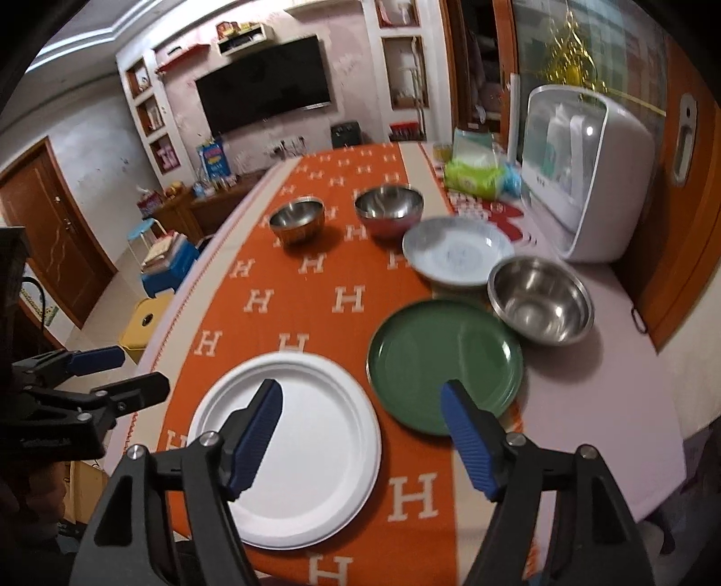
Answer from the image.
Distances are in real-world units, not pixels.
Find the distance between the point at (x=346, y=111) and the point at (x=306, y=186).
159.0 centimeters.
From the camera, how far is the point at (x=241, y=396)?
30.6 centimeters.
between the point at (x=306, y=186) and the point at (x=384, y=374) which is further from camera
The point at (x=306, y=186).
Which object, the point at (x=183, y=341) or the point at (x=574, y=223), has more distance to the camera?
The point at (x=183, y=341).
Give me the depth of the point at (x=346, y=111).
174.3 centimeters.
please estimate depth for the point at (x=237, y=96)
155.0 centimeters.
